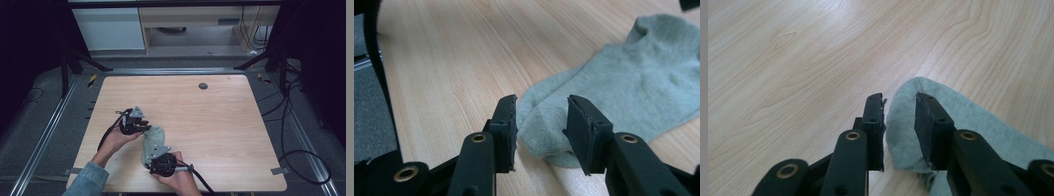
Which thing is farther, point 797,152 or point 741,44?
point 741,44

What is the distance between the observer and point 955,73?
0.181m

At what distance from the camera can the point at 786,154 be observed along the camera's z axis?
0.157 metres

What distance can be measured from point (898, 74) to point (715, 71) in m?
0.206

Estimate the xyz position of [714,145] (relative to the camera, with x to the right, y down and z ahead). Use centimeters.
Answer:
(-15.6, 4.4, 16.5)

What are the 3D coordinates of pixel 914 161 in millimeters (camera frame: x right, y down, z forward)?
(26, 48, 135)

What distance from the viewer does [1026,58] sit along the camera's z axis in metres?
0.184

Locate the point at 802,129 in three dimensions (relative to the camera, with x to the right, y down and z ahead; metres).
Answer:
(-0.074, 0.029, 0.166)

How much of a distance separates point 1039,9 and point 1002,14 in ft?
0.144

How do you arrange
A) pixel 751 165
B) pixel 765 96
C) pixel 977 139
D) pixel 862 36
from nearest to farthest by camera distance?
pixel 977 139
pixel 751 165
pixel 765 96
pixel 862 36

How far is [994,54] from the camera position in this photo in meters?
0.188

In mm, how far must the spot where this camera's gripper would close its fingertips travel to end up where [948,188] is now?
73

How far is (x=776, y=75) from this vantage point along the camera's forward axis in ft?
0.630

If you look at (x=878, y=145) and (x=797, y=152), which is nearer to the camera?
(x=878, y=145)

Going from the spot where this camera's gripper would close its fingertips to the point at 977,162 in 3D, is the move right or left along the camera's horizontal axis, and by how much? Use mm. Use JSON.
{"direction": "right", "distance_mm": 19}

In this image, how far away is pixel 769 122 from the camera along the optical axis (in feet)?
0.560

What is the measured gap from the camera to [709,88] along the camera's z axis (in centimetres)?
19.0

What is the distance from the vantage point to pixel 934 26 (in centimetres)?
20.8

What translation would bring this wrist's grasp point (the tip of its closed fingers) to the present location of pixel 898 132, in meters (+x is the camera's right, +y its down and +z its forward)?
(0.005, 0.021, 0.031)

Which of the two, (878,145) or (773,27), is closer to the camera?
(878,145)

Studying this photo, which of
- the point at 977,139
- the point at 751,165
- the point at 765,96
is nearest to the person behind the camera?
the point at 977,139

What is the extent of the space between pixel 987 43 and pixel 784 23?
24.5 centimetres

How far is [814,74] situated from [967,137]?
0.547ft

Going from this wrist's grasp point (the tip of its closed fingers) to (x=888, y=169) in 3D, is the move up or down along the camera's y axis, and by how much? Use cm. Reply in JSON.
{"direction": "down", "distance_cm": 5.2}

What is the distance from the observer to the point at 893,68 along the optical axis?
0.187m

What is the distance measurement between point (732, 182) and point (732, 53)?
0.147 meters

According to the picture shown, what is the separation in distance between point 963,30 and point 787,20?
218mm
